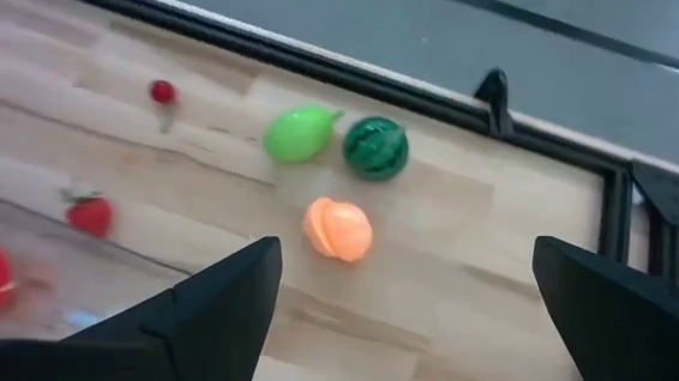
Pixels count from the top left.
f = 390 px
Prompt: In the camera image, is it false that the strawberry at (89, 212) isn't on the striped watermelon ball at (374, 140)'s left?
Response: yes

Prompt: A person faces the camera. To push the striped watermelon ball at (374, 140) toward the strawberry at (89, 212), which way should they slide it, their right or left?
Response: right

